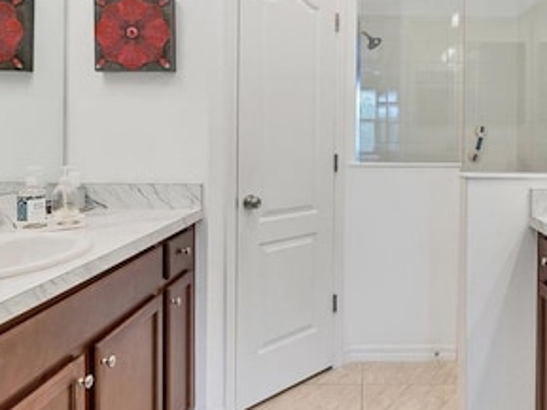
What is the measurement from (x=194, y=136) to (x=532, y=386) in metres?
1.62

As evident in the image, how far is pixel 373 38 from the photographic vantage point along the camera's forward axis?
2.89 meters

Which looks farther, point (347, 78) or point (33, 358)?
point (347, 78)

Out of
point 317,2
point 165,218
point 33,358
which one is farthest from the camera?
point 317,2

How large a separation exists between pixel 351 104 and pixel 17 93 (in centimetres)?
142

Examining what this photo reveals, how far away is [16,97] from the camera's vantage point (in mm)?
1976

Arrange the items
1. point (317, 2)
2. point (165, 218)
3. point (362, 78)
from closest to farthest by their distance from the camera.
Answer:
1. point (165, 218)
2. point (317, 2)
3. point (362, 78)

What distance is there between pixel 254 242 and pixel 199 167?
16.9 inches

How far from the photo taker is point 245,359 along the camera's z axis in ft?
7.66

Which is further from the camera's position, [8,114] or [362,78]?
[362,78]

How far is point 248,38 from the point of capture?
2.15 meters

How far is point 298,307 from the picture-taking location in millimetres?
2509

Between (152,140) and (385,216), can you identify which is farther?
(385,216)

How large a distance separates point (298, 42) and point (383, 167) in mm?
790

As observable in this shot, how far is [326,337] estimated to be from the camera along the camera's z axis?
2.66 m

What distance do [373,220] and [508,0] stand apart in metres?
1.30

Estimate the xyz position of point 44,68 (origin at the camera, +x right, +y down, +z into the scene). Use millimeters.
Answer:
(-853, -539, 2073)

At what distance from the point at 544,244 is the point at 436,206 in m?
0.97

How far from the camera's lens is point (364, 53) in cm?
286

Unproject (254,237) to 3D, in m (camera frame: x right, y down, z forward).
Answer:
(-0.06, 0.13, 2.29)

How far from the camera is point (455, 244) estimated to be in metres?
2.66

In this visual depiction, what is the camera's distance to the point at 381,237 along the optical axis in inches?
106

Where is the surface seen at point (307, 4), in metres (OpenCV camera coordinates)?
(0.17, -0.97, 2.32)
